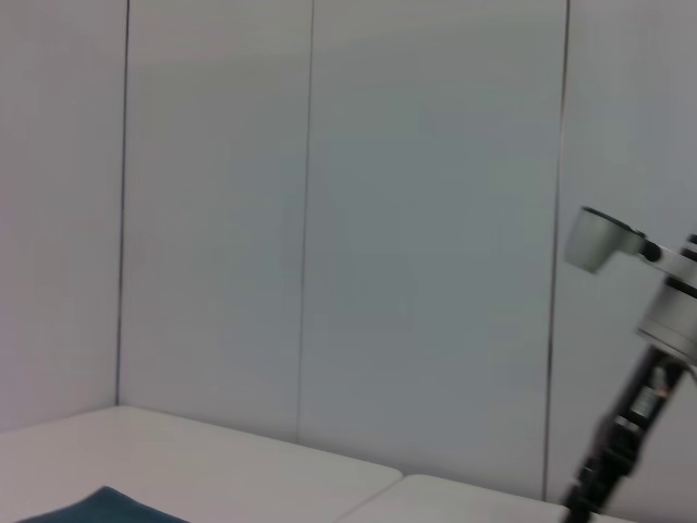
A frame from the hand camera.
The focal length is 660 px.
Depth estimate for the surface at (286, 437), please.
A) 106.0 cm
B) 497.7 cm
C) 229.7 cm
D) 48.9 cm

A) 106.0 cm

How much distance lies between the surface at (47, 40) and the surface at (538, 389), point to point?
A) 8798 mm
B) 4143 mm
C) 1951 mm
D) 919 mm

D) 919 mm

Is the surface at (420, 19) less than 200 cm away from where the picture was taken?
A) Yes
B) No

A) Yes

